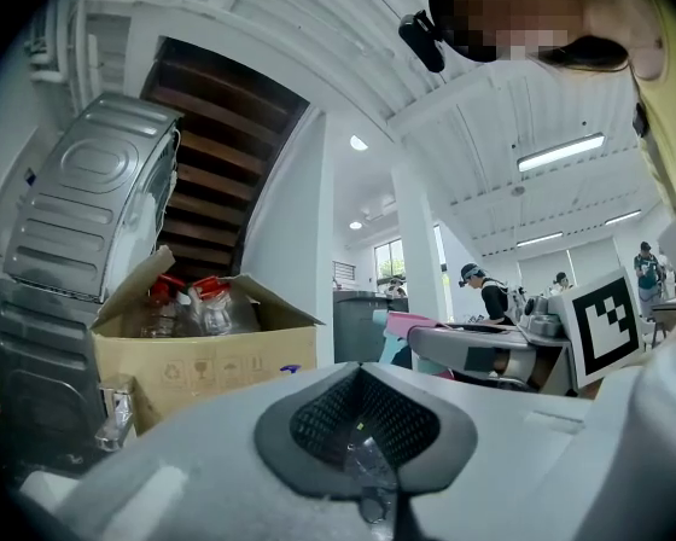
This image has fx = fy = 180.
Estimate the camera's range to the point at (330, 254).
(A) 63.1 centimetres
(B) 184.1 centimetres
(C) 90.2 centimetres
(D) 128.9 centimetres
C
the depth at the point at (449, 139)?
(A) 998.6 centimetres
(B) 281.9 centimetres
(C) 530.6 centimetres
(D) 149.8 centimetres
D
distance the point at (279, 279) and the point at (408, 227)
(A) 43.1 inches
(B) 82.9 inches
A
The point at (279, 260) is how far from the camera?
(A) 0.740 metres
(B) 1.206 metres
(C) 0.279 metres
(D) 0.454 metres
B
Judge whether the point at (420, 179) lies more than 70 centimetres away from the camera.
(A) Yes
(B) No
A
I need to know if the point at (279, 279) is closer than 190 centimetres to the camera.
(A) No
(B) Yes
B
